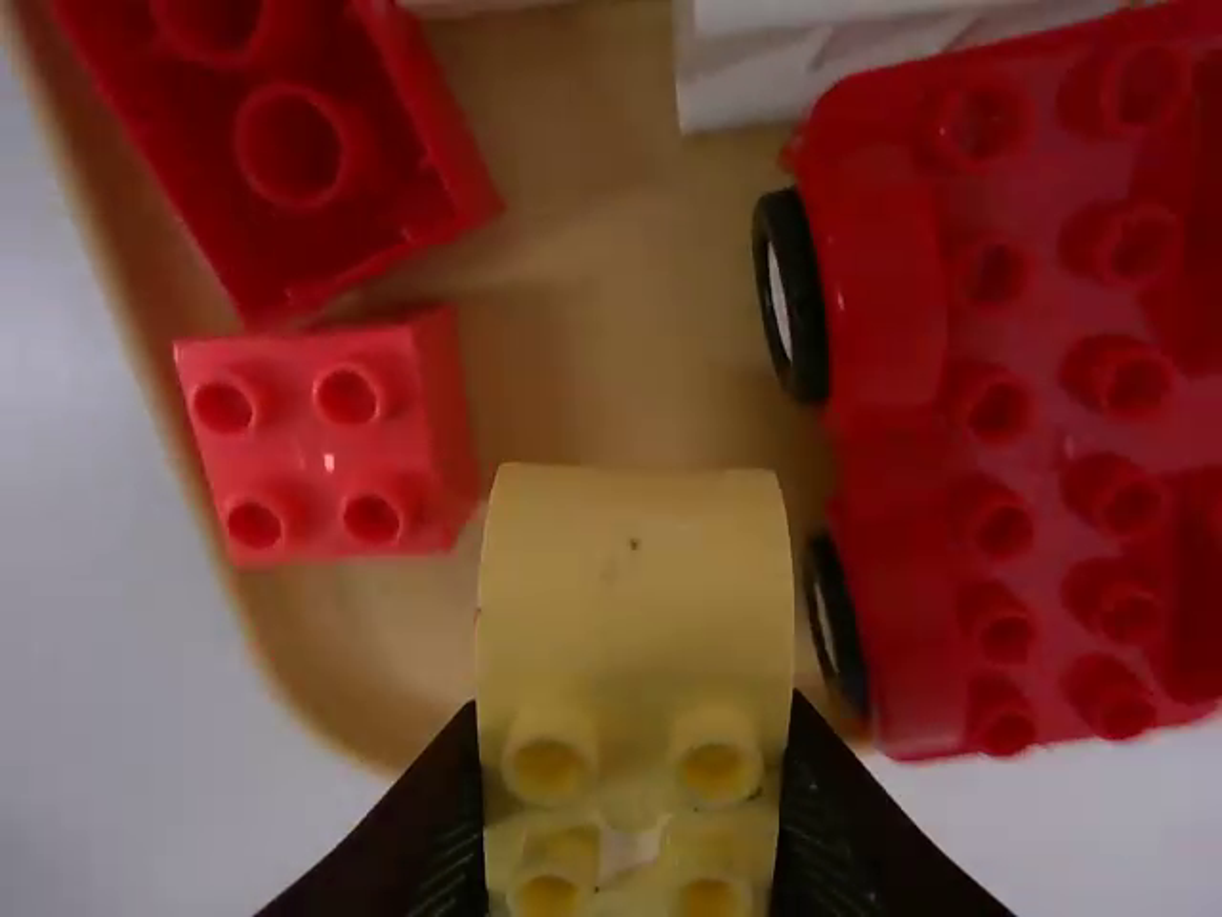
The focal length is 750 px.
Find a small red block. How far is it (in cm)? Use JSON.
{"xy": [316, 436], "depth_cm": 9.8}
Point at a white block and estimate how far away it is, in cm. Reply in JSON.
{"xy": [879, 42], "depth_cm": 8.3}
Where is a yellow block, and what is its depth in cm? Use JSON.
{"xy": [634, 619], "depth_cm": 7.3}
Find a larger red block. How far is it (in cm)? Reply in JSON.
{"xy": [308, 155], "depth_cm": 8.9}
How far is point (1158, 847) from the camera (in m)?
0.143
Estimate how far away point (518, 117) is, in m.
0.104
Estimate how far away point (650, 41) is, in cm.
10.0
